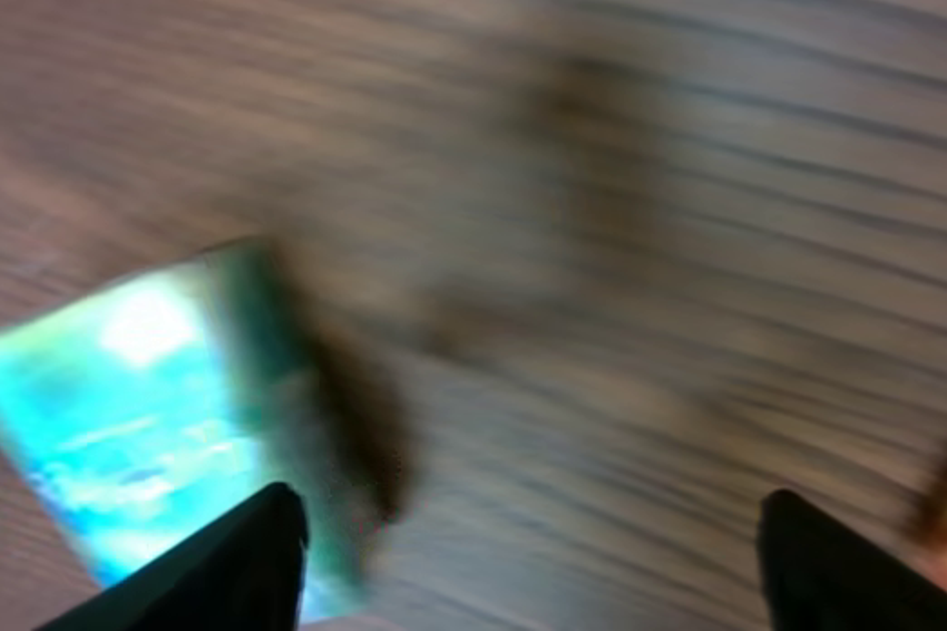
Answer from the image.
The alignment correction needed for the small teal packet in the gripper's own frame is 6.9 centimeters to the left and 1.5 centimeters up.
